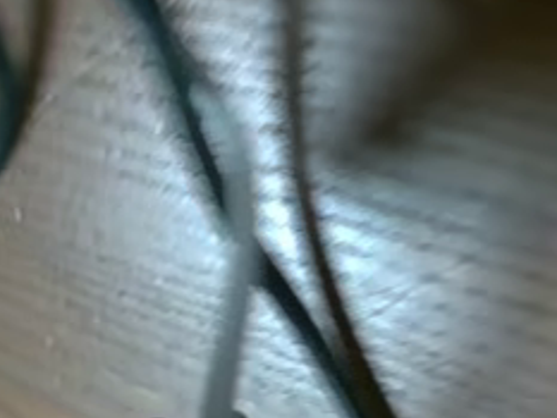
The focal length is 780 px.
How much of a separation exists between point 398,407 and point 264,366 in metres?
0.02

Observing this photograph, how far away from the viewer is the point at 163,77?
0.372 ft

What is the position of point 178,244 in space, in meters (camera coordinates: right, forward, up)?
(-0.017, 0.129, -0.006)

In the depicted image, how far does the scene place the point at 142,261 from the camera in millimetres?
132

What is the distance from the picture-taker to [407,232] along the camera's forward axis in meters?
0.12

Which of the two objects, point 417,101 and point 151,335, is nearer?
point 417,101

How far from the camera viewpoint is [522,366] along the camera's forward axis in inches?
4.84

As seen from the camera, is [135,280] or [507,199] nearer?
[507,199]

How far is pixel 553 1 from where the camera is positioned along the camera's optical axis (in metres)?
0.10

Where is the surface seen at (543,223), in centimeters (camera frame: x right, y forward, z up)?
(3.5, 11.0, -0.2)

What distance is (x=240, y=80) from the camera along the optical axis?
11.1 cm

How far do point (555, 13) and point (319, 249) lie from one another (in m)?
0.05

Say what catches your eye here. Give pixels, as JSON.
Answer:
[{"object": "white cable", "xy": [230, 304]}]

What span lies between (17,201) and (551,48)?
0.287 ft

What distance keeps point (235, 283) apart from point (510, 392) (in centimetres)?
4.6

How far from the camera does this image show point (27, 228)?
13.5 cm

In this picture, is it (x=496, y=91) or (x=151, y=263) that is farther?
(x=151, y=263)

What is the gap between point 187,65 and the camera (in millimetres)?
112
